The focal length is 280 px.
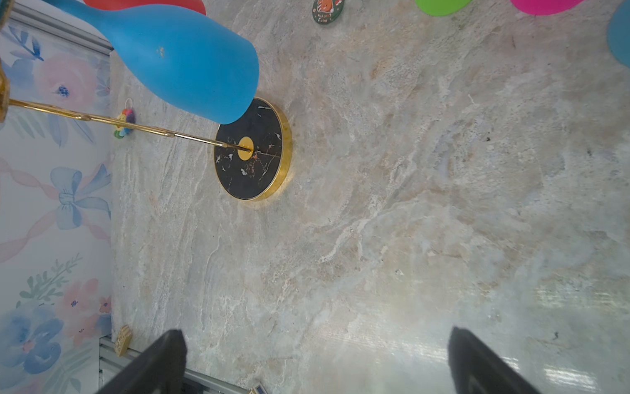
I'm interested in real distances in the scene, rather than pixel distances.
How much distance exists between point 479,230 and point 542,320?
0.091 metres

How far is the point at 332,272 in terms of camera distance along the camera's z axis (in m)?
0.381

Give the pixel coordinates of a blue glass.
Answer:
(180,61)

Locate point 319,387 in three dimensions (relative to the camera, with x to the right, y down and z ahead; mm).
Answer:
(6, 242, 390)

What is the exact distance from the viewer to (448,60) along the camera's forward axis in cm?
30.6

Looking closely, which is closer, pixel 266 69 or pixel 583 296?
pixel 583 296

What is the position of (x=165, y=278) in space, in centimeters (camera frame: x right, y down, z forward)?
(-30.8, 15.6, 58.4)

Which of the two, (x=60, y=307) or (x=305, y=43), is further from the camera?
(x=60, y=307)

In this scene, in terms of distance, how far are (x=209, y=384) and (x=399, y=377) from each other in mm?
350

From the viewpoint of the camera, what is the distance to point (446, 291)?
0.307m

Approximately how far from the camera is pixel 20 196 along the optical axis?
2.033 ft

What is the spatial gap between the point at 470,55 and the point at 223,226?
0.430 meters

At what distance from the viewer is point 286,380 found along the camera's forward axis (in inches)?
16.50

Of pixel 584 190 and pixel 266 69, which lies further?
pixel 266 69

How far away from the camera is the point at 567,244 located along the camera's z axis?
254 millimetres

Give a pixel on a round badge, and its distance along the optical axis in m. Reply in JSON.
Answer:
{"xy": [328, 5], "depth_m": 0.381}

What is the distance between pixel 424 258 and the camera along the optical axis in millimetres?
319

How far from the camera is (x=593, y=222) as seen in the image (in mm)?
245

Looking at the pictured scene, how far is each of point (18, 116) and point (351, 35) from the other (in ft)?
2.504
